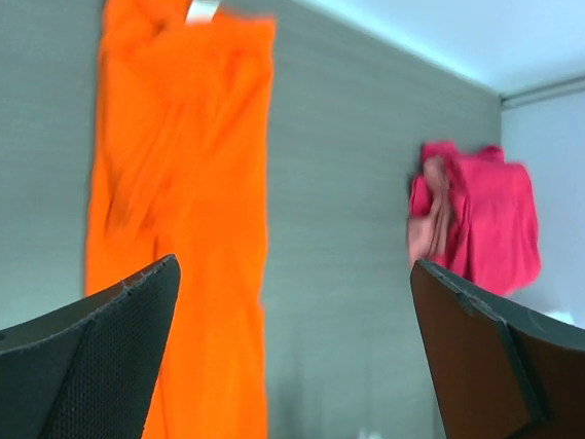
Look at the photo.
Which is at a greater distance from the camera, pixel [578, 10] or pixel [190, 216]?
Options: pixel [578, 10] | pixel [190, 216]
pixel [578, 10]

What's the camera's distance to pixel [392, 130]?
Options: 4576 millimetres | 1159 millimetres | 583 millimetres | 2303 millimetres
583 millimetres

what depth is pixel [149, 65] at
Options: 173 millimetres | 371 millimetres
371 millimetres

